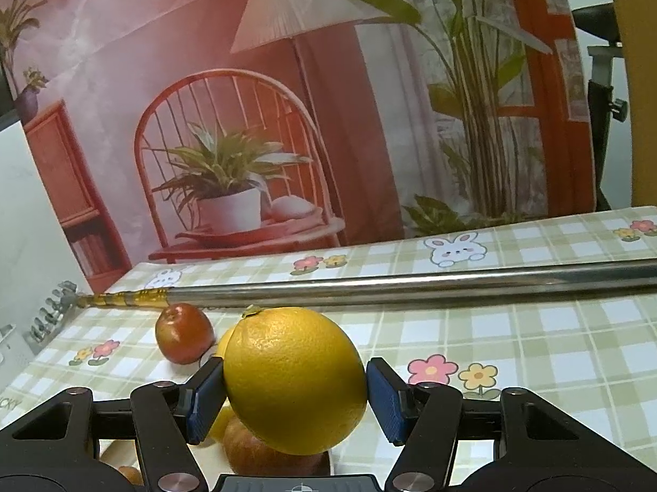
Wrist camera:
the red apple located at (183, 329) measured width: 62 mm
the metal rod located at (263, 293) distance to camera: 464 mm
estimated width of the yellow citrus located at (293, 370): 43 mm
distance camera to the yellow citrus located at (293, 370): 112 mm
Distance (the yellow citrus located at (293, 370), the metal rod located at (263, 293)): 355 mm
